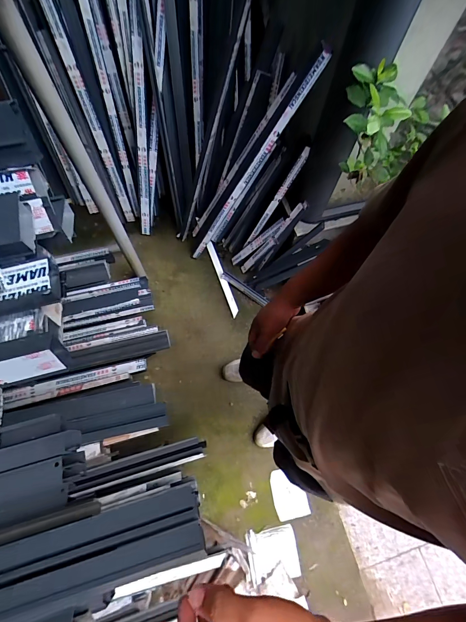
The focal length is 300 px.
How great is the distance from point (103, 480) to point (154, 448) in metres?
0.216

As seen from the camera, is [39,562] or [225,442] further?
[225,442]

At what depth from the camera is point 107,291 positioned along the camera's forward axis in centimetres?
140.6

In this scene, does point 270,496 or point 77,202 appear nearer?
point 270,496

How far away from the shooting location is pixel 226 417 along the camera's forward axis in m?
1.405

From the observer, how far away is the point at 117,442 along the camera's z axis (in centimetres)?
119.8

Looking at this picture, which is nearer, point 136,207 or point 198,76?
point 198,76

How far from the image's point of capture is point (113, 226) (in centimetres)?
136.6

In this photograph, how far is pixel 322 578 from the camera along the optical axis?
48.38 inches

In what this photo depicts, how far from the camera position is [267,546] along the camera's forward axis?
1228mm

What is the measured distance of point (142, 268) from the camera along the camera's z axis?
160.3 cm

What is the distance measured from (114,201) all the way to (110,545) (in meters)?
1.896

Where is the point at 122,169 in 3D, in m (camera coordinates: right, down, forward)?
(-0.677, -0.870, 1.811)

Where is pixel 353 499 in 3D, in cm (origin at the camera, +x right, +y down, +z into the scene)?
(16.5, 25.8, 40.5)

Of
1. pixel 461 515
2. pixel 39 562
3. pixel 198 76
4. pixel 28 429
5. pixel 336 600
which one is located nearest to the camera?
pixel 461 515

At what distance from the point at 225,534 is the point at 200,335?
0.882m

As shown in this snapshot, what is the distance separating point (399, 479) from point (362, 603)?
144.2cm

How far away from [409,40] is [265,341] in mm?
964

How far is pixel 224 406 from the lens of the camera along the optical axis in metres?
1.434

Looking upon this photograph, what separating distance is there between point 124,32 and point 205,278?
1.481 m

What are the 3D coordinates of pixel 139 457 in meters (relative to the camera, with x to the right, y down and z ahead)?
(-0.380, 0.591, 1.197)

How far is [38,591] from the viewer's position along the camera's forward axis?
1.013 feet

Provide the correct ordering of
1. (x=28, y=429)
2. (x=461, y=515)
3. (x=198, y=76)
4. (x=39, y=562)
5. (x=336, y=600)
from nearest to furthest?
1. (x=461, y=515)
2. (x=39, y=562)
3. (x=28, y=429)
4. (x=336, y=600)
5. (x=198, y=76)
